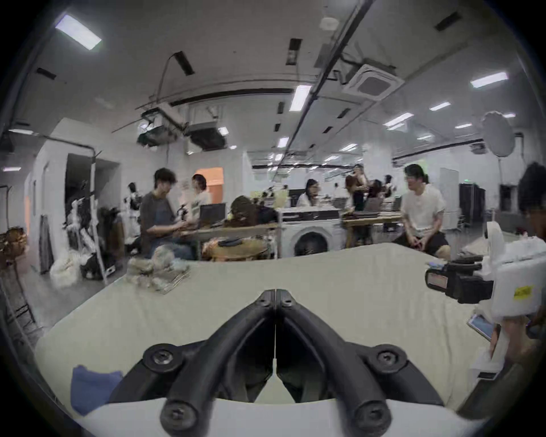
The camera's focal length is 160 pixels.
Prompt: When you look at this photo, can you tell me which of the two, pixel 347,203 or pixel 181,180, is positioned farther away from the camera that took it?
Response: pixel 181,180

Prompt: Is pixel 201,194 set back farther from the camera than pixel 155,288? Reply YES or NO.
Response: YES

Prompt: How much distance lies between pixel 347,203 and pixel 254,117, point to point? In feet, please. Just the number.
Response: 21.8

